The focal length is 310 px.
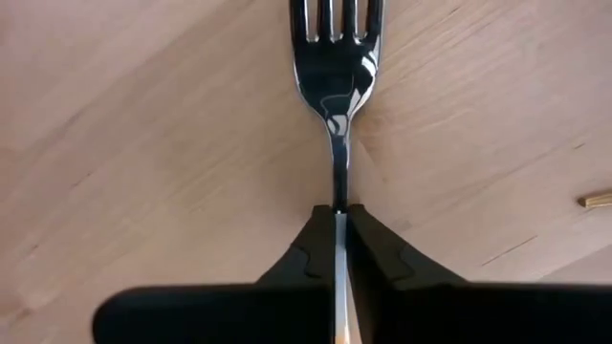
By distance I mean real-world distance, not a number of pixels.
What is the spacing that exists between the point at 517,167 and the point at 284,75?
0.274 ft

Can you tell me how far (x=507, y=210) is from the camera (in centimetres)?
10.9

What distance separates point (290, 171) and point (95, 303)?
0.091m

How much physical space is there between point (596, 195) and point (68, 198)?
18.2 cm

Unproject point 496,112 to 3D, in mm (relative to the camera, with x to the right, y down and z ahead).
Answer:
(61, -19, 98)

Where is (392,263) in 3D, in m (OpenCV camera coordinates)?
(0.018, 0.019, 0.065)

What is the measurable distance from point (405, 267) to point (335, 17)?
6.9 cm

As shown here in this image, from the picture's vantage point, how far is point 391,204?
0.351ft

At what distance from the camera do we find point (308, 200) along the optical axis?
106mm

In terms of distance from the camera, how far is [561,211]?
0.358 feet

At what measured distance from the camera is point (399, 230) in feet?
0.361

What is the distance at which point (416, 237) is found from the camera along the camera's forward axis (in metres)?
0.111

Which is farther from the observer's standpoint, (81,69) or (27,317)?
(27,317)

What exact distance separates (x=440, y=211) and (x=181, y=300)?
0.096m

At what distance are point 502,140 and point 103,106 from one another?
0.128 meters

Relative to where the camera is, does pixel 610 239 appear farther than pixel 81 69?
Yes

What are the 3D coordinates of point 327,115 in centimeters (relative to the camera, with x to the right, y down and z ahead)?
(0.7, -1.7, 9.4)

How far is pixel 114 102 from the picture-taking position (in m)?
0.096

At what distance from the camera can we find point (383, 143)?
101mm

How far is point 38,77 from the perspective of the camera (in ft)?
0.305
